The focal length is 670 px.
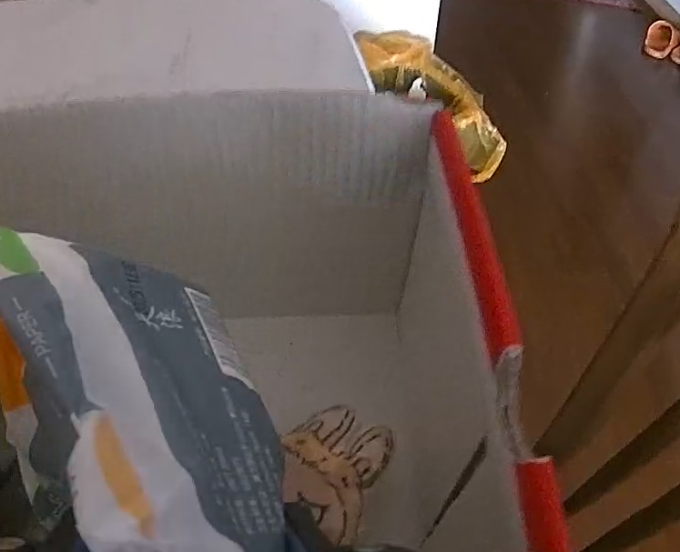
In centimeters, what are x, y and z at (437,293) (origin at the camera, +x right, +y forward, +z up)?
(3.3, 22.5, -0.5)

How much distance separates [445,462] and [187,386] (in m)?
0.115

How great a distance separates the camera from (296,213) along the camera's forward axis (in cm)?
24.3

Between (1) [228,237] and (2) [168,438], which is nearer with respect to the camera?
(2) [168,438]

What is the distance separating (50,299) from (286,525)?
0.201 feet

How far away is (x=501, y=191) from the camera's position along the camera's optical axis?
5.101 feet

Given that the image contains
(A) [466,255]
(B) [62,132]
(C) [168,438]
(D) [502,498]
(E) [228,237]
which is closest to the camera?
(C) [168,438]

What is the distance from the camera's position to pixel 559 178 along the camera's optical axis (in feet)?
5.290

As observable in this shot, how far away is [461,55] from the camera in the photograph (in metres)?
1.935

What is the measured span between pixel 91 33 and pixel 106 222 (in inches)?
10.61

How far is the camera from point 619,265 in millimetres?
1444

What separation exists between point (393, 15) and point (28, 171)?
1170mm

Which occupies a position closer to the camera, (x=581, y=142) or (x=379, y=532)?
(x=379, y=532)

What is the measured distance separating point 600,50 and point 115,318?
7.548ft

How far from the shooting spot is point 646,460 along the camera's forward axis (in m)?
0.474

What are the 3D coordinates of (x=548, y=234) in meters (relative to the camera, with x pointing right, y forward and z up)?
(0.472, 1.478, 0.101)

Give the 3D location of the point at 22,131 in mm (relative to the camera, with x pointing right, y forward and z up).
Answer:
(-102, 203, 50)

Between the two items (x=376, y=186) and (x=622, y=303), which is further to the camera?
(x=622, y=303)

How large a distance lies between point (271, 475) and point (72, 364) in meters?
0.042

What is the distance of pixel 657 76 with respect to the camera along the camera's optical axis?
2.021 metres

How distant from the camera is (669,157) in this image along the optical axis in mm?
1741

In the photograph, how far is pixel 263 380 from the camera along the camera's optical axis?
0.262 meters

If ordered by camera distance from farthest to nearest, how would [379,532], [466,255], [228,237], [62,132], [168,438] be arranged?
[228,237], [379,532], [62,132], [466,255], [168,438]
